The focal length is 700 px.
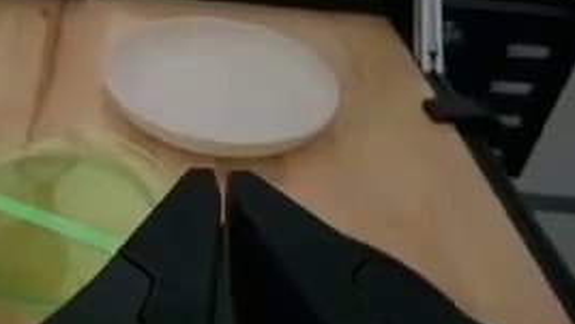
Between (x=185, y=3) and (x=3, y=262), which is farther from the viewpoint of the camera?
(x=185, y=3)

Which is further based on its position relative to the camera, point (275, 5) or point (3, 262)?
point (275, 5)

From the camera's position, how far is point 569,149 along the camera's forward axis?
2.454m

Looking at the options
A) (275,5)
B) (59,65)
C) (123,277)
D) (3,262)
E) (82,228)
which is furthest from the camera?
(275,5)

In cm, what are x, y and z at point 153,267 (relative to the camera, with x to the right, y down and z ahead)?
(-1.4, 1.1, 7.2)

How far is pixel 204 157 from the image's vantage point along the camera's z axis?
1.657 feet

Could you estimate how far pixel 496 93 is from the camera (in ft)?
2.797

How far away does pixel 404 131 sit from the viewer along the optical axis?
1.928ft

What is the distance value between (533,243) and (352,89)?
0.648 ft

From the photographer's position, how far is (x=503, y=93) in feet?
2.801

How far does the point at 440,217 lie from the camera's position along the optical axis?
1.665 feet

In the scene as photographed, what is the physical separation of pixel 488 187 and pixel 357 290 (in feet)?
1.639

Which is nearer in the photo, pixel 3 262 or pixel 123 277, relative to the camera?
pixel 123 277

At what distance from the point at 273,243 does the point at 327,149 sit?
1.525ft

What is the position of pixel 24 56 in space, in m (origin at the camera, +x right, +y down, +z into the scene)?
(-0.224, -0.088, 0.561)

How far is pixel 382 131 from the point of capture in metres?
0.581

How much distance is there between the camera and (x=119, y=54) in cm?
56.6

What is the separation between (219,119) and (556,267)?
0.811 ft

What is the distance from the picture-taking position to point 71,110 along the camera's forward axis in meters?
0.516

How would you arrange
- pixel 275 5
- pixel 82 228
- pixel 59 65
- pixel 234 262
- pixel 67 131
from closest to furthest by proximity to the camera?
pixel 234 262, pixel 82 228, pixel 67 131, pixel 59 65, pixel 275 5

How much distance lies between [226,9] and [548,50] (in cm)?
36.8

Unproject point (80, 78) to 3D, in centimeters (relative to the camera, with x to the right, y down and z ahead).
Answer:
(-17.1, -6.8, 55.4)
